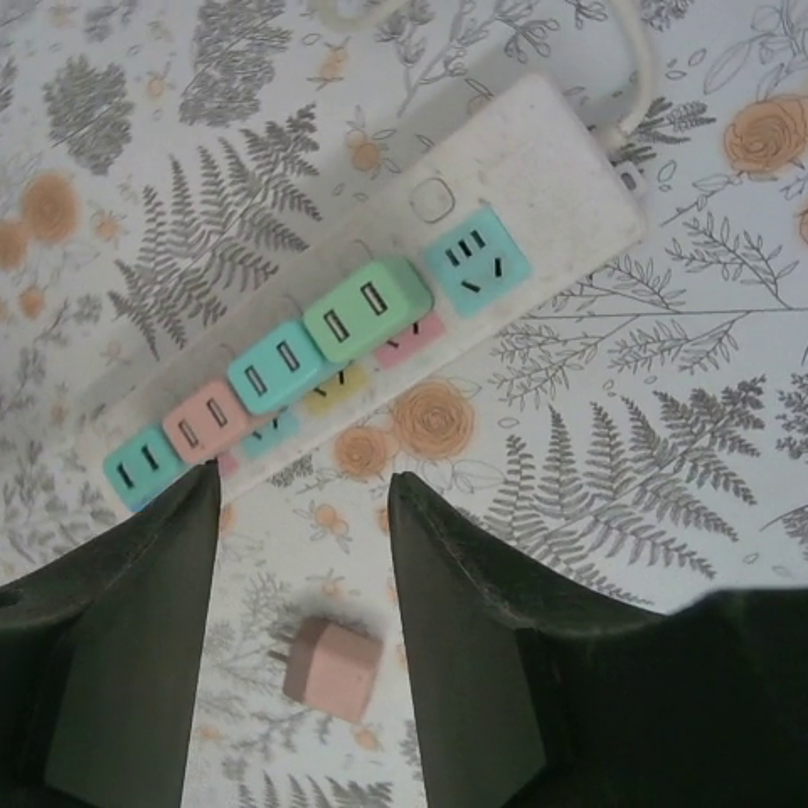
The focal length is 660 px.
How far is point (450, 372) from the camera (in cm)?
31.6
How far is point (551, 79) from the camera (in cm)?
25.1
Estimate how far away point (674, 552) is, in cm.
29.4
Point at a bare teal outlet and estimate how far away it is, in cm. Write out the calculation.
Pixel: (480, 261)
Edges: (439, 288), (510, 239)
Span in the image = √((510 - 439)² + (288 - 239)²) = 86 px
True span ≈ 3.4 cm
Depth = focal length · true span / span in the image = 660 · 3.4 / 86 = 26.1 cm
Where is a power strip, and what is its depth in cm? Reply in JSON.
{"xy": [510, 162], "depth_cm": 25.9}
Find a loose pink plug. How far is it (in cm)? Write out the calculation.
Pixel: (335, 667)
Edges: (290, 651), (375, 684)
Span in the image = √((375 - 290)² + (684 - 651)²) = 91 px
True span ≈ 4.7 cm
Depth = focal length · true span / span in the image = 660 · 4.7 / 91 = 34.1 cm
